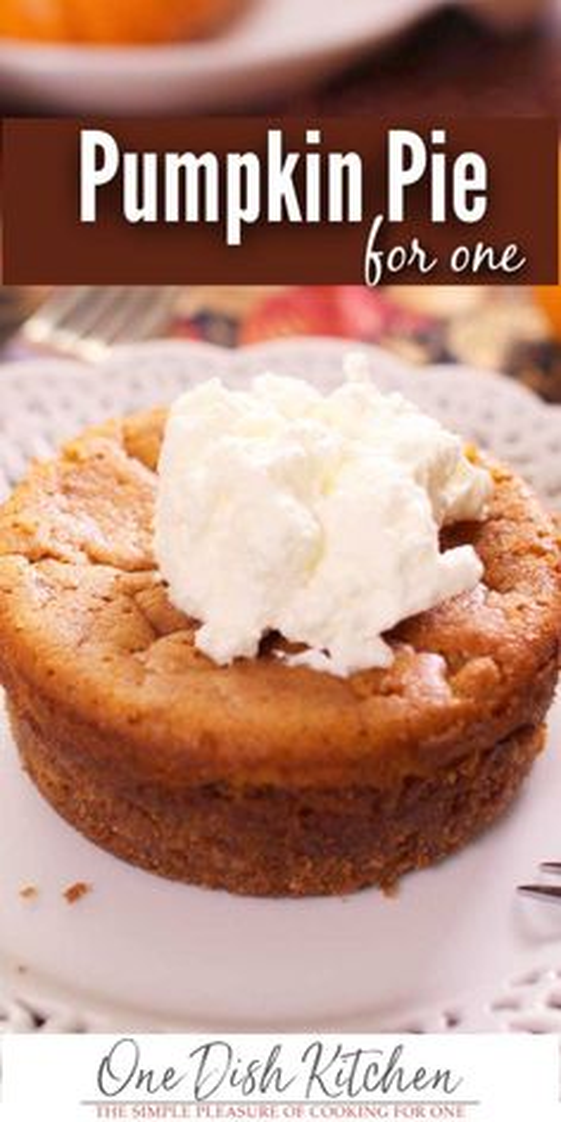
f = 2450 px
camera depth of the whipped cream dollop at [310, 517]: 466 mm
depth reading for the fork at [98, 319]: 639 mm
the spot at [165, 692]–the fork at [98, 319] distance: 198 mm
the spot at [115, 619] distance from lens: 481 mm
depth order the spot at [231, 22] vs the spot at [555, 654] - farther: the spot at [231, 22]
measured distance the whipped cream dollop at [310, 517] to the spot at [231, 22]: 287 mm
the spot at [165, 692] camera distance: 463 mm
